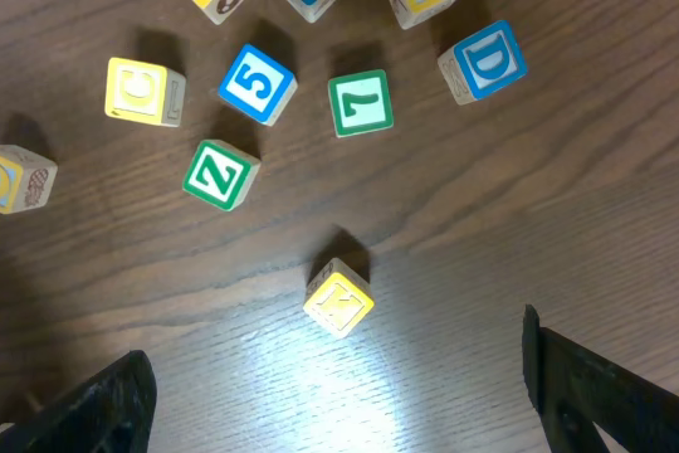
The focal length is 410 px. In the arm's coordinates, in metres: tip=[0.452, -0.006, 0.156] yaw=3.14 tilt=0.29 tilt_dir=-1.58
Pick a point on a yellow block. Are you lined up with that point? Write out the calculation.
Yellow block: pixel (337, 307)
Going straight down, the gripper lands at: (327, 243)
Offset right in the picture ≈ 0.006 m
Offset up in the picture ≈ -0.032 m
Picture right, in the arm's axes = (cos(yaw), sin(yaw)) = (cos(3.14), sin(3.14)) = (-1.000, 0.002)
Picture up, in the arm's axes = (-sin(yaw), cos(yaw)) = (-0.002, -1.000)
Move = offset right * picture right + offset up * picture up = 0.006 * (-1.000, 0.002) + (-0.032) * (-0.002, -1.000) = (-0.006, 0.032) m
New position = tip + move = (0.452, -0.006) + (-0.006, 0.032) = (0.446, 0.026) m
Length of the move = sqrt((-0.006)^2 + 0.032^2) = 0.033 m
Lined up (within 0.02 m)? 0.033 >= 0.02, so no
